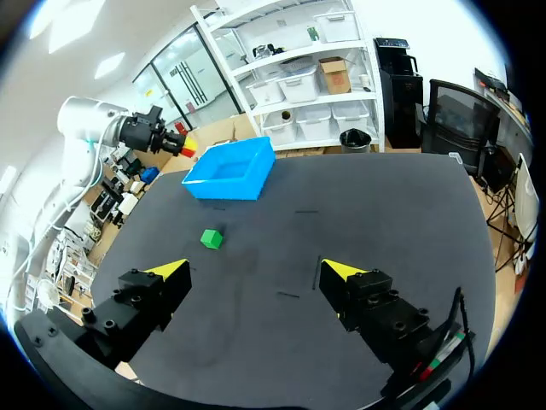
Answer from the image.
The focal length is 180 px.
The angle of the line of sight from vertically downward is 45 deg.
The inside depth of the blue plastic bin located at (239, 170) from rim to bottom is 7.0 centimetres.
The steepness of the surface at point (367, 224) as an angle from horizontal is 0 deg.
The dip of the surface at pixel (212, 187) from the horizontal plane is 87 deg.
